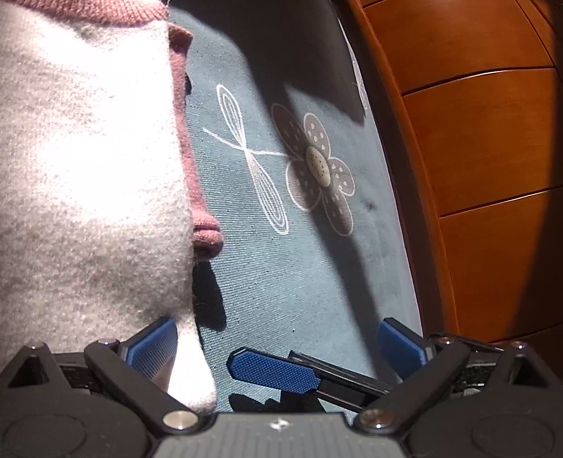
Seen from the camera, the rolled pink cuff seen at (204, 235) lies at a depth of 160mm.
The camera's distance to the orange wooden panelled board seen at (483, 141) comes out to 548mm.
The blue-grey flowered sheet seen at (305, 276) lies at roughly 280mm from the camera.
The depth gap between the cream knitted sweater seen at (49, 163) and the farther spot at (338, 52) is 456mm.
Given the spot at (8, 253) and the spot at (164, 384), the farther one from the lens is the spot at (164, 384).
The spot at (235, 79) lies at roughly 267mm from the camera.
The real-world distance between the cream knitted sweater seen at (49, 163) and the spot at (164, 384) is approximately 105mm.
